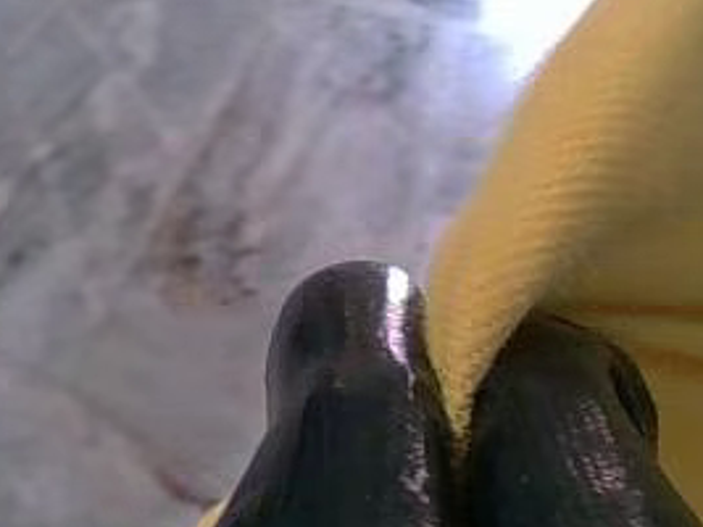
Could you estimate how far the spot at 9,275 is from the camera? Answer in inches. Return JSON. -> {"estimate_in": 45.1}
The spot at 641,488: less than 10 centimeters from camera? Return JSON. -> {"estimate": true}
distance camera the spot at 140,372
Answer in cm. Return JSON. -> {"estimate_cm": 107.2}
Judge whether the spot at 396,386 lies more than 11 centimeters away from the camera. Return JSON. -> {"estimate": false}
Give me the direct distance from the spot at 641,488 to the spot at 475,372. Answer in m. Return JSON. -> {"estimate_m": 0.015}
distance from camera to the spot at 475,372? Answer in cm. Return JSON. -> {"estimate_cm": 7.6}
